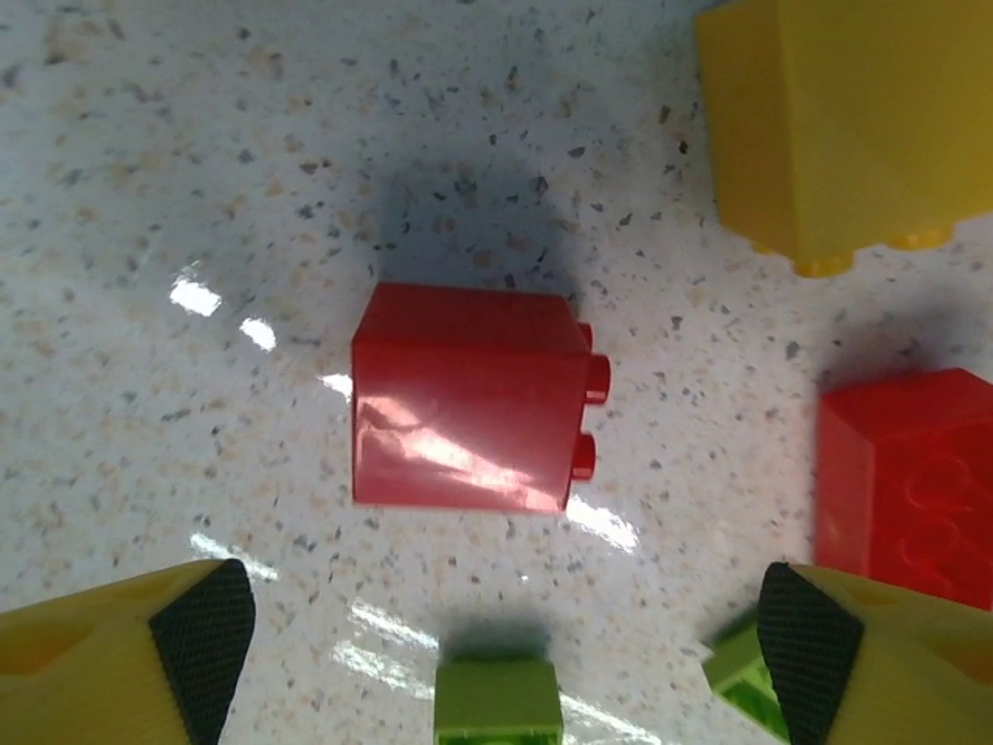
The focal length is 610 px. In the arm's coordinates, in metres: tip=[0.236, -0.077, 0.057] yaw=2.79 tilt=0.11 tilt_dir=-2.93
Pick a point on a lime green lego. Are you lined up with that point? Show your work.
Lime green lego: pixel (487, 702)
Where the gripper would land: (496, 524)
Gap right in the picture ≈ -0.001 m
Gap up in the picture ≈ -0.067 m
Picture right, in the arm's axes = (cos(yaw), sin(yaw)) = (cos(2.79), sin(2.79)) = (-0.939, 0.344)
Picture up, in the arm's axes = (-sin(yaw), cos(yaw)) = (-0.344, -0.939)
Move = gap right × picture right + gap up × picture up = -0.001 × (-0.939, 0.344) + (-0.067) × (-0.344, -0.939) = (0.024, 0.063) m
New position = tip + move = (0.236, -0.077) + (0.024, 0.063) = (0.260, -0.014) m
Length of the move = √(0.024² + 0.063²) = 0.067 m
Lined up (within 0.02 m)? 0.067 ≥ 0.02, so no
